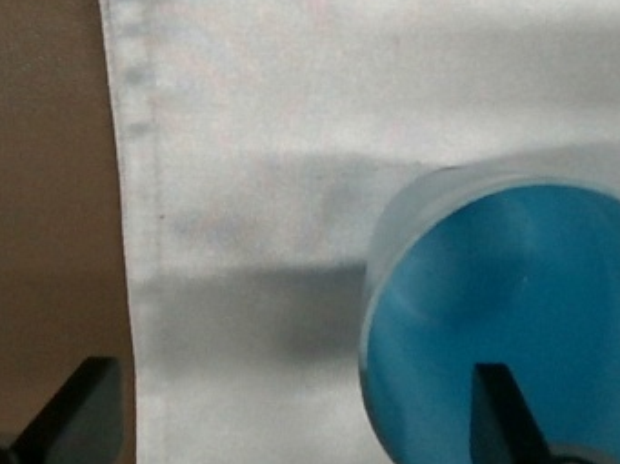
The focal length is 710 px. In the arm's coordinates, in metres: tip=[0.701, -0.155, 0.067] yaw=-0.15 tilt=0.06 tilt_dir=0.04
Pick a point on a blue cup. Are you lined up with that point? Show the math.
Blue cup: at (546, 279)
Going straight down, the gripper lands at: (297, 313)
Offset right in the picture ≈ 0.078 m
Offset up in the picture ≈ 0.012 m
Picture right, in the arm's axes = (cos(yaw), sin(yaw)) = (cos(-0.15), sin(-0.15)) = (0.989, -0.149)
Picture up, in the arm's axes = (-sin(yaw), cos(yaw)) = (0.149, 0.989)
Move = offset right × picture right + offset up × picture up = 0.078 × (0.989, -0.149) + 0.012 × (0.149, 0.989) = (0.079, 0.000) m
Goal = tip + move = (0.701, -0.155) + (0.079, 0.000) = (0.780, -0.155) m
Distance to move = √(0.079² + 0.000²) = 0.079 m
Lined up (within 0.02 m)? 0.079 ≥ 0.02, so no
